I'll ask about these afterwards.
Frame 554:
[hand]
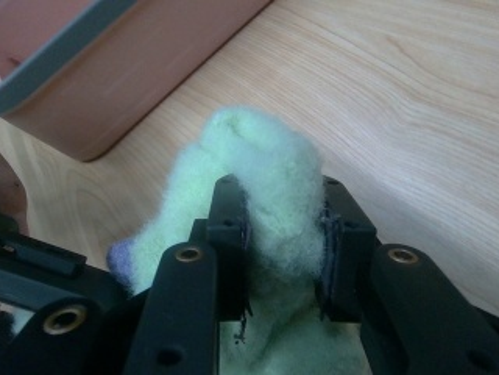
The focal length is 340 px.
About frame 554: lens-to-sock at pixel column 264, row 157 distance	87 millimetres
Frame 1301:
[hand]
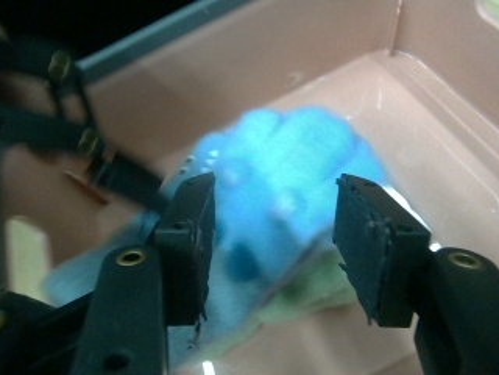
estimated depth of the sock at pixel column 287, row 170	138 millimetres
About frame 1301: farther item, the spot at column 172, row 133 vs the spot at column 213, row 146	The spot at column 172, row 133
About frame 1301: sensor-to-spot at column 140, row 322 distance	55 millimetres
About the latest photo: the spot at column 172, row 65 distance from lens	193 millimetres
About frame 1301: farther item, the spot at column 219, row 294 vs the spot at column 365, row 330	The spot at column 365, row 330
